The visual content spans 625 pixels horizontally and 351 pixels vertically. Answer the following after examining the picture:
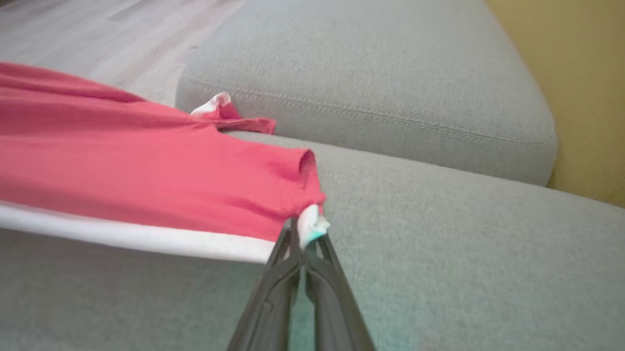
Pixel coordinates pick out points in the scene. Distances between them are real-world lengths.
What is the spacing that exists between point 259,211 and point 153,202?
0.06m

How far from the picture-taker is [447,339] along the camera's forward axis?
130 mm

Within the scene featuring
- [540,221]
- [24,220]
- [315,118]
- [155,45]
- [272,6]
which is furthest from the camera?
[155,45]

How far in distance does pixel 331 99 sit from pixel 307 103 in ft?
0.10

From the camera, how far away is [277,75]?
370mm

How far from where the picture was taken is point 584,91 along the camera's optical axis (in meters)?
0.38

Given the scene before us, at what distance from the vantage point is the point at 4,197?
0.436ft

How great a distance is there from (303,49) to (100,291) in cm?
37.1

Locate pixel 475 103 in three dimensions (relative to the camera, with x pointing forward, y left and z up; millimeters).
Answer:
(355, -206, 90)

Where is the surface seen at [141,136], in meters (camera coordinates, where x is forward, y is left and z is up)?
(0.196, 0.128, 0.029)

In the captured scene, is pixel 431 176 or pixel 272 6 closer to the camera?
pixel 431 176

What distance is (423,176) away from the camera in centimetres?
23.7

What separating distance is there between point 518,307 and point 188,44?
1.40 metres

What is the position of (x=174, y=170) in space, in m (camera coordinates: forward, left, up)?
(0.167, 0.088, 0.004)

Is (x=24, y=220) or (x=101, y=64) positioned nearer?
(x=24, y=220)

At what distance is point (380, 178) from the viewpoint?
22.4 cm

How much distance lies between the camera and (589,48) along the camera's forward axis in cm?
39.2

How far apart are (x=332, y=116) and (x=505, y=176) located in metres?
0.24

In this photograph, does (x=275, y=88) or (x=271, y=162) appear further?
(x=275, y=88)

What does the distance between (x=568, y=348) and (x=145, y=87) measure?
1.17m

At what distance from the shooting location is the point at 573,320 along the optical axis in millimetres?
148

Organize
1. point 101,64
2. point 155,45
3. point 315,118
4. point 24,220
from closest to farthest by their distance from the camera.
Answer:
point 24,220
point 315,118
point 101,64
point 155,45

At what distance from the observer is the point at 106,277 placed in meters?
0.13
